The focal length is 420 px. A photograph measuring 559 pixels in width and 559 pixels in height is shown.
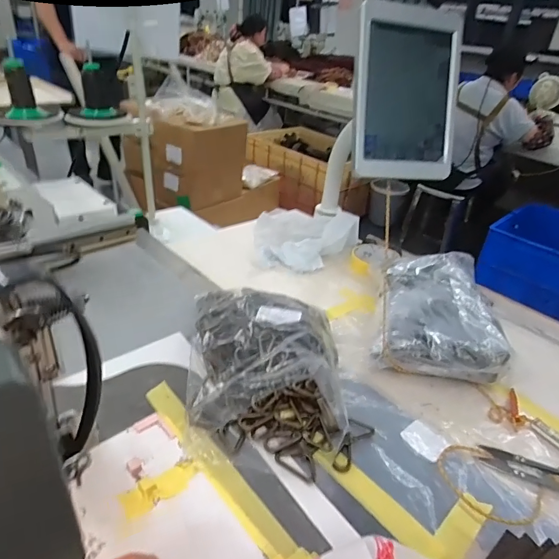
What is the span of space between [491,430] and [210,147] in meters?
1.749

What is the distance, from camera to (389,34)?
0.506 meters

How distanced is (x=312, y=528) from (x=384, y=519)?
0.208ft

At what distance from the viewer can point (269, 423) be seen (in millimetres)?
414

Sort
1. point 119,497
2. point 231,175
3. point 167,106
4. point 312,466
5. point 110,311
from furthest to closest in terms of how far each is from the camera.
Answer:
point 231,175, point 167,106, point 110,311, point 312,466, point 119,497

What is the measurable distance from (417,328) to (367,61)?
0.331m

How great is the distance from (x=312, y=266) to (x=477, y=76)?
2097 mm

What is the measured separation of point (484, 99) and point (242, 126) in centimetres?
124.2

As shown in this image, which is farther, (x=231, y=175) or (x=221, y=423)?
(x=231, y=175)

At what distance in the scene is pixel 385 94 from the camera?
0.530 metres

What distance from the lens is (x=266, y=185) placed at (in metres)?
2.340

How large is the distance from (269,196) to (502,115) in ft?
4.195

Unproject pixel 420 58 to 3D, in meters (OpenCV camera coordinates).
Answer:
(0.184, -0.287, 0.541)

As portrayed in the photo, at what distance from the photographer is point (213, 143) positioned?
6.331 ft

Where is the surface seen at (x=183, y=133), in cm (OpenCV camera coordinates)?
(-42.0, -64.2, 183.2)

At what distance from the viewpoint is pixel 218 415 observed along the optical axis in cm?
41.6

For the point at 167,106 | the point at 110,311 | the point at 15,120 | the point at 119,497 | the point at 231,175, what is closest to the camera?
the point at 119,497

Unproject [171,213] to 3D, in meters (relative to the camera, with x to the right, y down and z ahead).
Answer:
(-0.283, -0.173, 1.100)

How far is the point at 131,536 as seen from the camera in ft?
1.061

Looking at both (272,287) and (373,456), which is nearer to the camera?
(373,456)

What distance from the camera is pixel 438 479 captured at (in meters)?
0.384

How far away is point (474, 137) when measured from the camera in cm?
211.8

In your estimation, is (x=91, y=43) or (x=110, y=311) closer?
(x=110, y=311)
